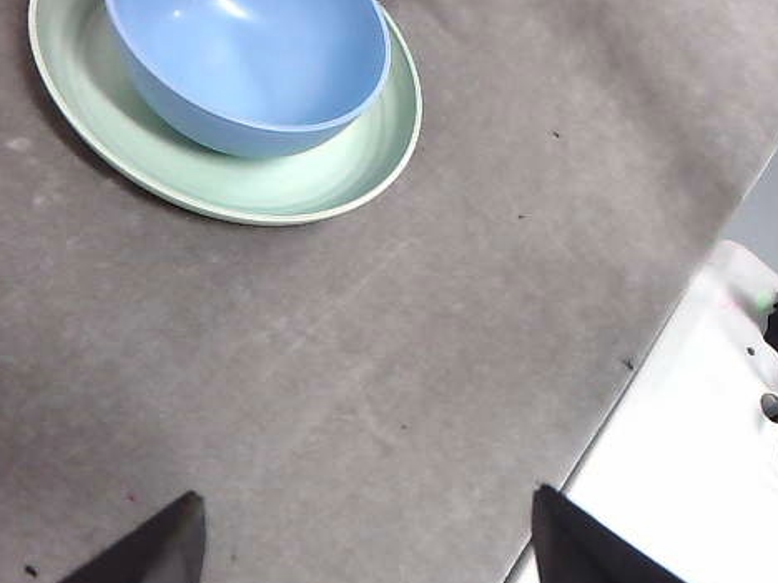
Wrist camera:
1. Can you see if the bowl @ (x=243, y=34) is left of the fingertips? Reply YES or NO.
YES
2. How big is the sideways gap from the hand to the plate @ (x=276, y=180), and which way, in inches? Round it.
left by 2 inches
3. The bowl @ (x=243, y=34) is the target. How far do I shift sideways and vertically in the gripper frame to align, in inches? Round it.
left by 3 inches, up by 3 inches
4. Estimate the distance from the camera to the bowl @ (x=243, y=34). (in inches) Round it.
approximately 16 inches
